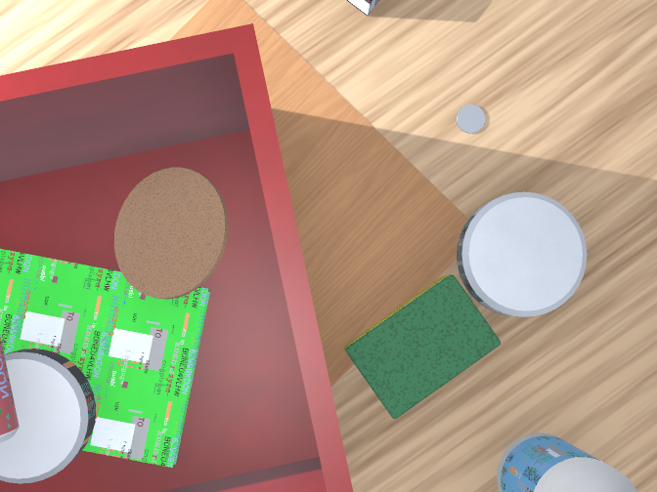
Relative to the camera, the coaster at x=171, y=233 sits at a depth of 676 mm.
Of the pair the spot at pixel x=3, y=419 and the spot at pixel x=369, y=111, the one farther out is the spot at pixel x=369, y=111.
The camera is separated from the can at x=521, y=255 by 680 mm.
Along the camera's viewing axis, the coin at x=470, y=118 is 718 mm out.
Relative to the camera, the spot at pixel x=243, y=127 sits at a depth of 701 mm.
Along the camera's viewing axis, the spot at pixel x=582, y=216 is 718 mm out.
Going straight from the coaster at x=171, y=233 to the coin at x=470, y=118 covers 226 mm.
